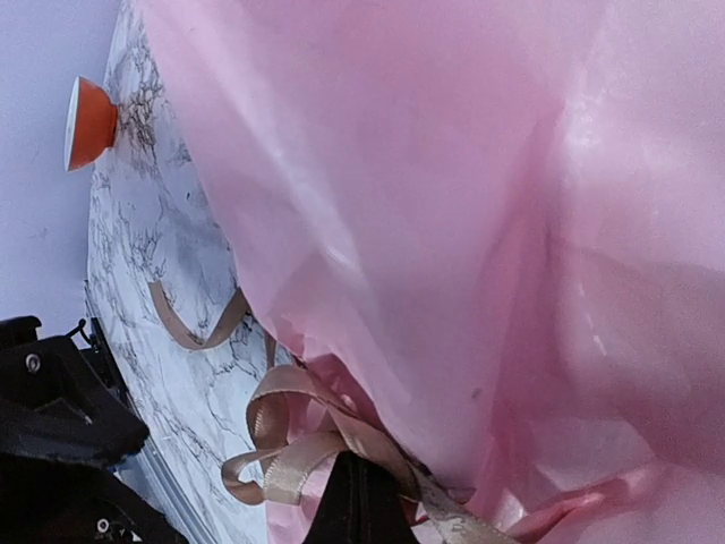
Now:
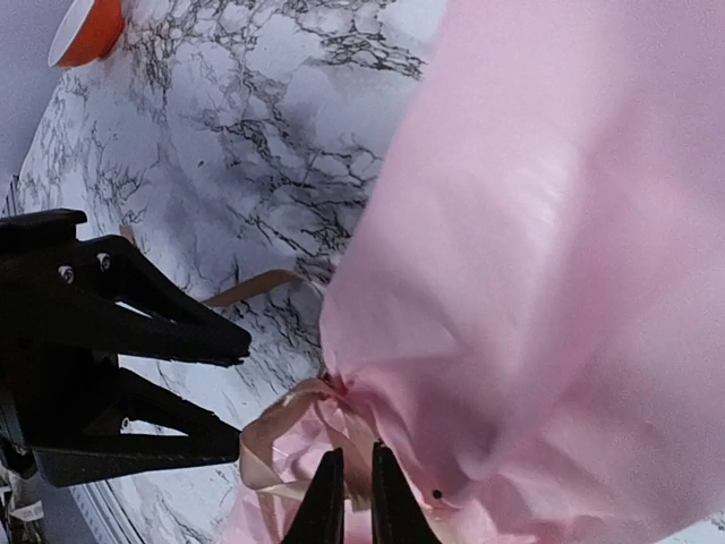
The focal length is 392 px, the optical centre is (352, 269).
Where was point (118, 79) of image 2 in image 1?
[124, 158]
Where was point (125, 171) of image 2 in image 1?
[145, 234]
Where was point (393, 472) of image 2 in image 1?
on the gripper
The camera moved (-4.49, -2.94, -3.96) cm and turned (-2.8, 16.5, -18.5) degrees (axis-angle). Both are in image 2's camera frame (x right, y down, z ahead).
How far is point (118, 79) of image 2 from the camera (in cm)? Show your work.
Same point in image 1: (124, 158)
Lens distortion: too large to triangulate
Estimated depth ≈ 30.6 cm
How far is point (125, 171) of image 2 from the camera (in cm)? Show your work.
Same point in image 1: (145, 234)
Lens distortion: too large to triangulate
Estimated depth ≈ 27.4 cm
